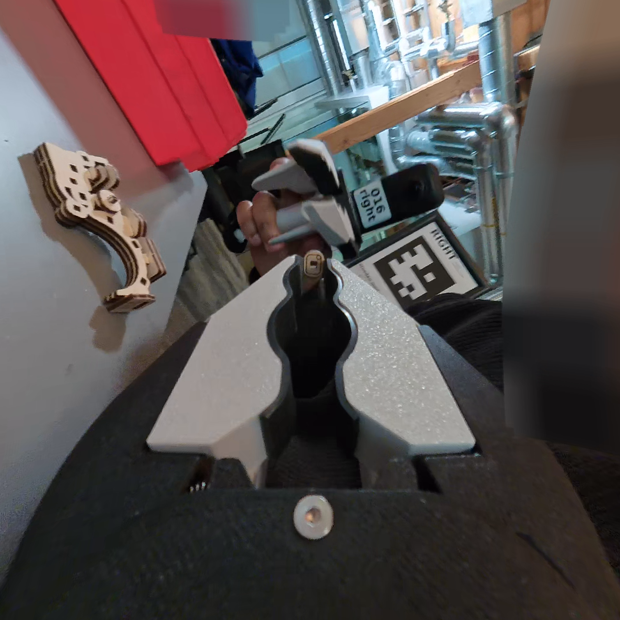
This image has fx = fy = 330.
Is the red bin at (116, 25) less than 10 cm from the camera?
[A] Yes [B] No
B
Give me the range from the camera to the spot at pixel (111, 439).
[A] 26 cm [B] 51 cm [C] 13 cm [D] 7 cm
D
Depth to the layered wooden assembly at (95, 222), please.
[A] 16 cm [B] 29 cm
A
Is the spot at pixel (118, 410) or is the spot at pixel (80, 399) the farther one from the camera?
[A] the spot at pixel (118, 410) [B] the spot at pixel (80, 399)
B
When you look at this photo, can you tell me which of the two, the spot at pixel (113, 323) or the spot at pixel (388, 497), is positioned farther away from the camera that took it?
[A] the spot at pixel (388, 497) [B] the spot at pixel (113, 323)
B
